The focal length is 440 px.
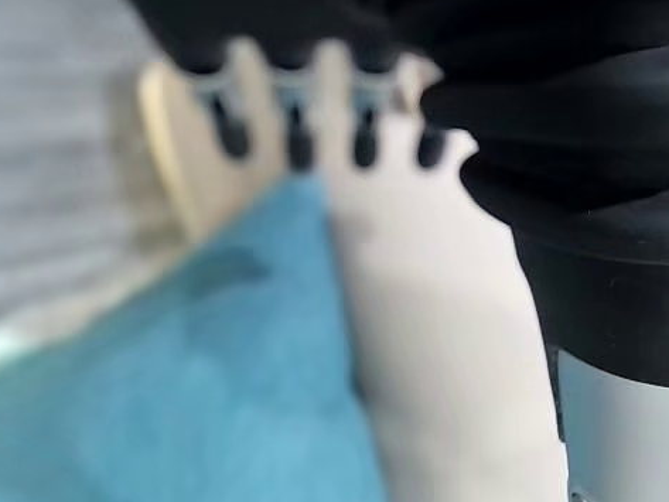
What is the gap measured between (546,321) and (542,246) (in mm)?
21

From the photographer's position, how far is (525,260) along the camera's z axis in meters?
0.082

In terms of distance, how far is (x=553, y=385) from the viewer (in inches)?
3.67

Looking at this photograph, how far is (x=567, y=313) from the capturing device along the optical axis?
0.080 metres

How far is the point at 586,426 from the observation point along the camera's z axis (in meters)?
0.089

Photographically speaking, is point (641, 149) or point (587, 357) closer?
point (641, 149)

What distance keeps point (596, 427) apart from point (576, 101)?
0.221 ft

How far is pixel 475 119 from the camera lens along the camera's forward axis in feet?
0.214

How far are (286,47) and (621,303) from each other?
0.084 metres

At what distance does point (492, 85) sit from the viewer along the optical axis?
2.41 inches

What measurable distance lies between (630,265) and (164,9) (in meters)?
0.095

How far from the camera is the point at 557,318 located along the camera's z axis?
0.272 feet

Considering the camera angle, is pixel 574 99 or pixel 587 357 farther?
pixel 587 357

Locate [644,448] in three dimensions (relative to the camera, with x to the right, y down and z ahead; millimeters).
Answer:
(59, 38, 82)

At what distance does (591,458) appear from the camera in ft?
0.298

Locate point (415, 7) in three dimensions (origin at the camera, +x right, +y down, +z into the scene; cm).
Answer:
(1.2, -3.5, 6.3)

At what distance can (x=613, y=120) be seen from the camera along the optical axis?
5.2 cm

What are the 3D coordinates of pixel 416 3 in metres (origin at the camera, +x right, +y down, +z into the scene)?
(0.012, -0.035, 0.062)
